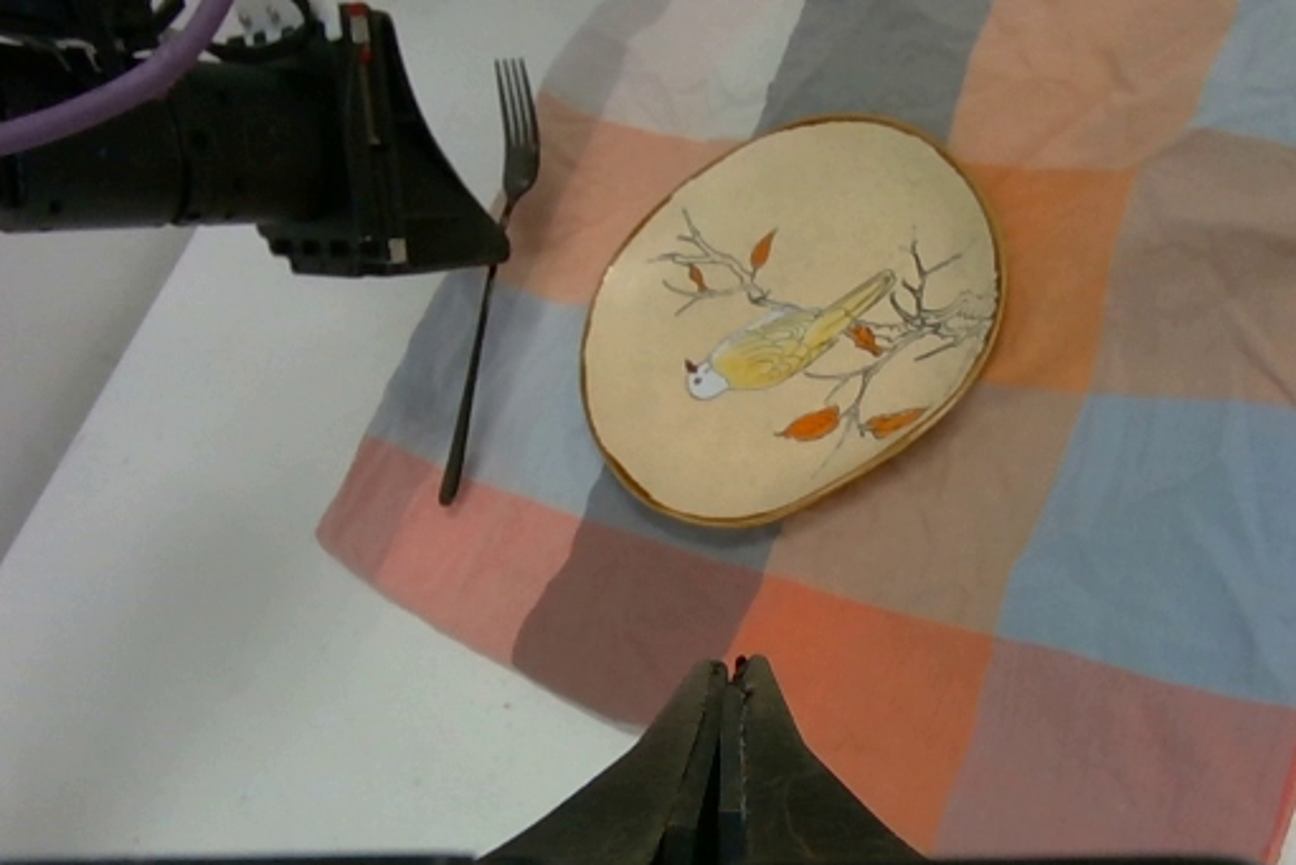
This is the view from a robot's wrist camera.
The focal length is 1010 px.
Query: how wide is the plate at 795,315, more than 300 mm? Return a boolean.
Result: False
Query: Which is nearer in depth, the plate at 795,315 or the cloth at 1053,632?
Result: cloth
